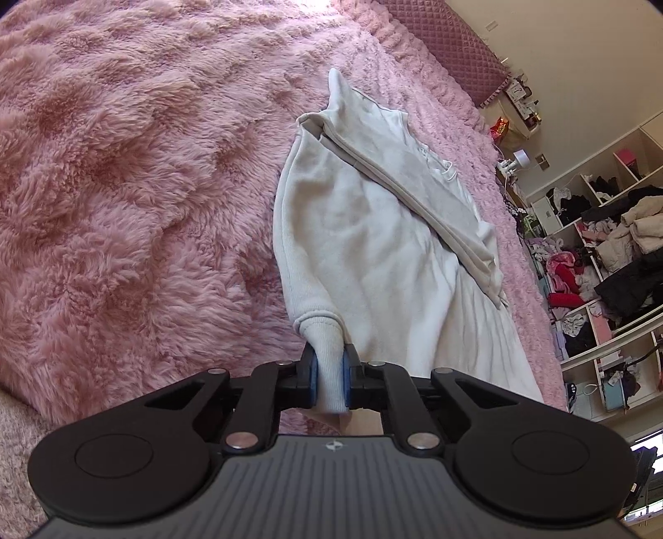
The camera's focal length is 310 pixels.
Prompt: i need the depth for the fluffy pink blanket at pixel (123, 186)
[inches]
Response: 6.1 in

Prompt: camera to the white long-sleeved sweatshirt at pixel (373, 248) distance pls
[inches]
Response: 11.7 in

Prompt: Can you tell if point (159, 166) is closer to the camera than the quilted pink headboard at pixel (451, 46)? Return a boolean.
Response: true

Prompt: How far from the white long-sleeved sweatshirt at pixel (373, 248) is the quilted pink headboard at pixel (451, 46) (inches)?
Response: 77.2 in

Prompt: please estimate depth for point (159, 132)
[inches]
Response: 7.1 in

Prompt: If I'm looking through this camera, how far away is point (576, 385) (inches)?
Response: 64.6 in

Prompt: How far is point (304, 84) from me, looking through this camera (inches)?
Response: 14.3 in

